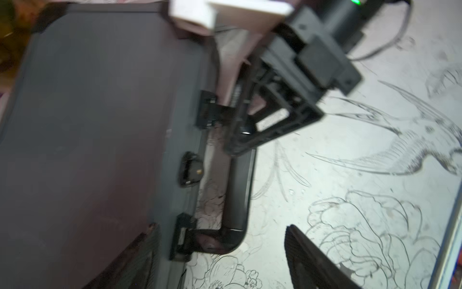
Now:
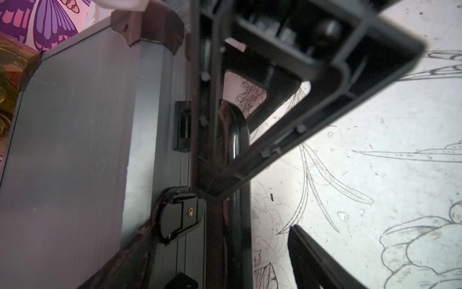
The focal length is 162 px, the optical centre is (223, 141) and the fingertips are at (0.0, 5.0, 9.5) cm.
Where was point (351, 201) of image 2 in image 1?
[298, 183]
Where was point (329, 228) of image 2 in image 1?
[282, 199]
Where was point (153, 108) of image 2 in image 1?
[189, 92]
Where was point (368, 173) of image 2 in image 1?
[311, 168]
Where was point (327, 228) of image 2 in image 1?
[280, 198]
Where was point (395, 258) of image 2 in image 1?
[314, 219]
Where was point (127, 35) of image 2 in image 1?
[176, 29]
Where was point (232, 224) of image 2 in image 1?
[235, 182]
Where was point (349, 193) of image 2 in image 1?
[298, 179]
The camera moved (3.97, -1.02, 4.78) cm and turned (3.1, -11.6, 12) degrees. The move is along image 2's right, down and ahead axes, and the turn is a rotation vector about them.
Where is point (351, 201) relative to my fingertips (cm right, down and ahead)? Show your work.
In image 1: (298, 183)
Lens distortion: small
Without the rotation = (298, 183) rotated by (-3.1, 11.6, -12) degrees = (354, 176)
Parallax in y = 176 - 201 = -25 px
Pixels from centre = 176 - 141 = 35 px
Depth = (focal length * move down - pixels from centre * move ahead) / parallax = (162 * (-1.02) - 35 * 4.78) / (-25) = (-165.24 - 167.3) / (-25) = -332.54 / (-25) = 13.3 cm
Right of the camera ≈ 10.5 cm
Down from the camera ≈ 4.6 cm
Offset = (right, down, depth) - fingertips = (10.5, 4.6, 13.3) - (0.0, 5.0, 9.5) = (10.5, -0.4, 3.8) cm
Would closing now pinch that exact spot? no
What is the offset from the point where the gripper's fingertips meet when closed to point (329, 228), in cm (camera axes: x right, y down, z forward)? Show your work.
In image 1: (282, 199)
Lens distortion: small
Without the rotation = (282, 199) rotated by (-3.1, 11.6, -12) degrees = (338, 197)
Parallax in y = 197 - 228 = -31 px
Pixels from centre = 197 - 141 = 56 px
Depth = (focal length * move down - pixels from centre * move ahead) / parallax = (162 * (-1.02) - 56 * 4.78) / (-31) = (-165.24 - 267.68) / (-31) = -432.92 / (-31) = 14.0 cm
Right of the camera ≈ 9.1 cm
Down from the camera ≈ 7.1 cm
Offset = (right, down, depth) - fingertips = (9.1, 7.1, 14.0) - (0.0, 5.0, 9.5) = (9.1, 2.1, 4.5) cm
Would closing now pinch that exact spot? no
